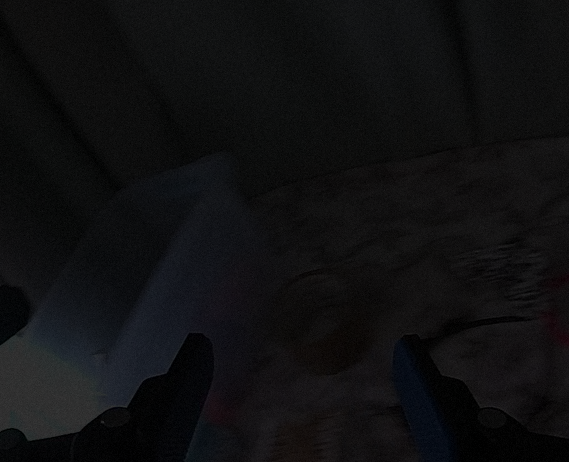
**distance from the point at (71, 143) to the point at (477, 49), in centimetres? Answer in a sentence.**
The distance is about 51.3 centimetres.

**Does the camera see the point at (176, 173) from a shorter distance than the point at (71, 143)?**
Yes.

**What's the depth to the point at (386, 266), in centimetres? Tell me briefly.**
39.5 centimetres or so.

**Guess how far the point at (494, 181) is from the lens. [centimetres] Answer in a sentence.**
I'd say 39.3 centimetres.

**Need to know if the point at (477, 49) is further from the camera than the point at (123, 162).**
No.

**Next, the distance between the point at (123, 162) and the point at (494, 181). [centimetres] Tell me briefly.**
Looks like 48.7 centimetres.

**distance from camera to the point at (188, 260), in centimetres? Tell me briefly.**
30.8 centimetres, roughly.

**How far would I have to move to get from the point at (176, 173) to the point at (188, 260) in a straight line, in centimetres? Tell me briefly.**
Looks like 14.5 centimetres.

